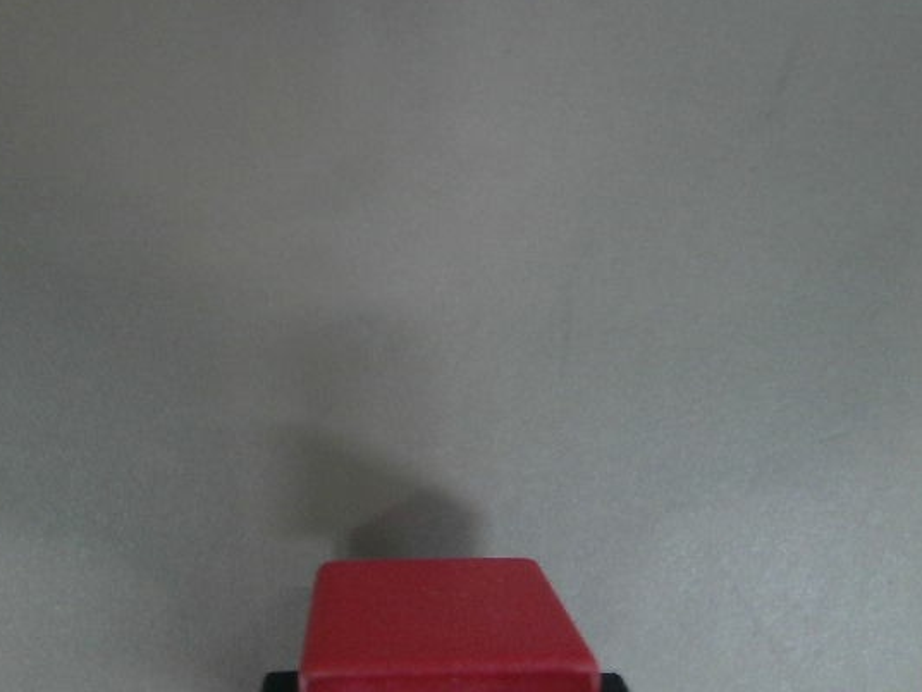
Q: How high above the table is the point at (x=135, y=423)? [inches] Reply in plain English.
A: Its height is 0.0 inches.
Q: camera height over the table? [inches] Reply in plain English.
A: The camera is at 7.4 inches.
